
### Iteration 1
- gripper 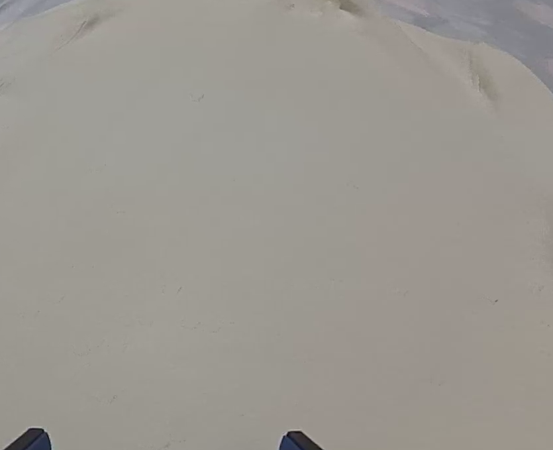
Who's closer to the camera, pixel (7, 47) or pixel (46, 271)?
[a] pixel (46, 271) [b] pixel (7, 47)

[a]

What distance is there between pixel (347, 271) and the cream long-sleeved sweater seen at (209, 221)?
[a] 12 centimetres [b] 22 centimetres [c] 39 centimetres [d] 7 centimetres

[d]

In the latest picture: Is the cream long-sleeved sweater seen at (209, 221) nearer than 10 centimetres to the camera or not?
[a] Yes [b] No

[b]

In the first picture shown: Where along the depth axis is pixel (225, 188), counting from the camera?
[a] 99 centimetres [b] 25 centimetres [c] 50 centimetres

[b]


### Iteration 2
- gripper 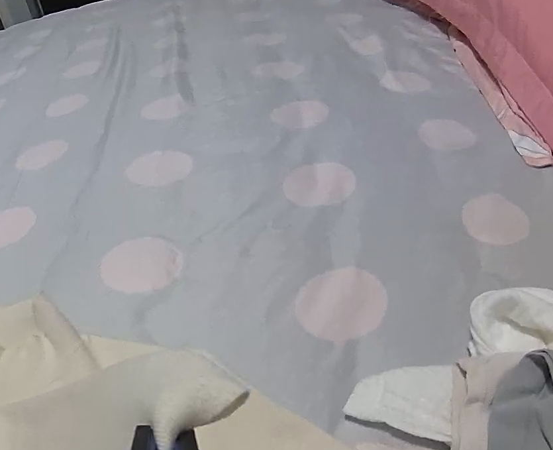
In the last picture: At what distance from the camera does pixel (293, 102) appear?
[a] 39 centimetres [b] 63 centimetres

[b]


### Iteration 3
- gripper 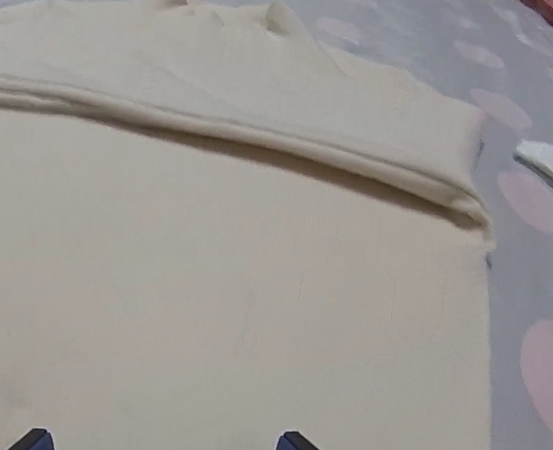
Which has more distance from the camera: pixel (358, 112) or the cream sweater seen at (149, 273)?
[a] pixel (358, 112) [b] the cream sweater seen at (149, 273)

[a]

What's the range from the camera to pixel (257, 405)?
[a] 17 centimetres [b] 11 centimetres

[a]

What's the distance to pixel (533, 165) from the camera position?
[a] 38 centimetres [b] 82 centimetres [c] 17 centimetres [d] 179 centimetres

[a]

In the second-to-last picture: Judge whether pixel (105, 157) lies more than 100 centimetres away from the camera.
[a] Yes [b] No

[b]

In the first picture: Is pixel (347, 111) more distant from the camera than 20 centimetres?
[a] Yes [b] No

[a]


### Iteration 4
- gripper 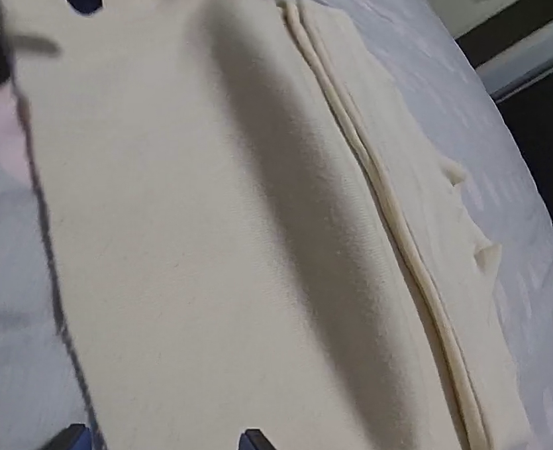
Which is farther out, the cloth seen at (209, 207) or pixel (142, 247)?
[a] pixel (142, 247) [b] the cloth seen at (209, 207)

[b]

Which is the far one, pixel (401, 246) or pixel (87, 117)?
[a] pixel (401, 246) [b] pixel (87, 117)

[a]

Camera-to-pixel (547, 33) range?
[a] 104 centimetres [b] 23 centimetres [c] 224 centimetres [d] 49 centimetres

[c]

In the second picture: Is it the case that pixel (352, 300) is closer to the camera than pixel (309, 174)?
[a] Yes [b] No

[a]

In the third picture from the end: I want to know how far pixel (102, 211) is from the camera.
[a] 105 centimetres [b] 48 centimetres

[b]

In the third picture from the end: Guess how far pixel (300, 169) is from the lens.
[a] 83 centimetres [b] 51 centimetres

[b]

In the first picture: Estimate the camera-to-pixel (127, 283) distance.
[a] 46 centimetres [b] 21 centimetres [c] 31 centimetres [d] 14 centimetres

[b]

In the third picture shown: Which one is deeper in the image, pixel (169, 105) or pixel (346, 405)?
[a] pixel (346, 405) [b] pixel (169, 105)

[b]

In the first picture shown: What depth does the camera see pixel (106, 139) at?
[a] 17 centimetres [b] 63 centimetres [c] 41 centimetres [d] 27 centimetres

[d]

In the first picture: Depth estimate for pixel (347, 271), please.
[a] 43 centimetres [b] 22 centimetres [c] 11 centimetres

[b]

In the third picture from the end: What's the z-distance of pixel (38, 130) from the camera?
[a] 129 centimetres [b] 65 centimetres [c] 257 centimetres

[b]

